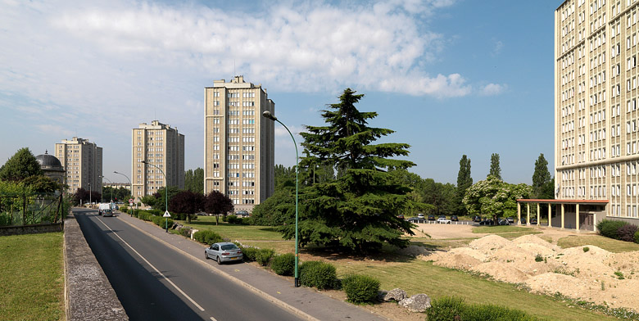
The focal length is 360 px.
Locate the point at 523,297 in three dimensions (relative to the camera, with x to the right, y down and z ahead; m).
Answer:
(11.12, 7.49, 19.88)

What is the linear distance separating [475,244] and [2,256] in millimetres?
41775

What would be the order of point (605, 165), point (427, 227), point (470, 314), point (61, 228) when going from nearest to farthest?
point (470, 314) → point (61, 228) → point (605, 165) → point (427, 227)

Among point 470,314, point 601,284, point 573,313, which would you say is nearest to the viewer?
point 470,314

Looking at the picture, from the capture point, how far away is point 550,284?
21.5 meters

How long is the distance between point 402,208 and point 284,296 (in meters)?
13.3

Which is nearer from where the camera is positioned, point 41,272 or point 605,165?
point 41,272

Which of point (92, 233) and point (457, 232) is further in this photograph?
point (457, 232)

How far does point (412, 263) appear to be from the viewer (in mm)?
28562

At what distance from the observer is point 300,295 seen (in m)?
17.3

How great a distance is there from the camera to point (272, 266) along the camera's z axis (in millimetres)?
22016

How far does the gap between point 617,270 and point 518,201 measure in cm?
4240

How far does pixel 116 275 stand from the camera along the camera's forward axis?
20.8 m

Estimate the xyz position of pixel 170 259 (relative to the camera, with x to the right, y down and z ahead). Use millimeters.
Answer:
(-10738, 7188, 26281)

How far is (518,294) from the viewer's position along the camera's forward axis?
67.9 ft

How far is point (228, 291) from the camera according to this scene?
59.3 feet

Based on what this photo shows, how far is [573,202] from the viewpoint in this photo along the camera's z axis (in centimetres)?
5641

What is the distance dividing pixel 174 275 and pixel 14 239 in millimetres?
19722

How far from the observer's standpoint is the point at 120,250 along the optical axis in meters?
29.8

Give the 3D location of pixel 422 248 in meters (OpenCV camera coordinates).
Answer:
(9.81, 8.40, 34.72)

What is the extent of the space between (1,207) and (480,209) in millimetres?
76751

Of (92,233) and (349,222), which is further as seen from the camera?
(92,233)

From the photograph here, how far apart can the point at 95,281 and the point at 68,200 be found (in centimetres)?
5994
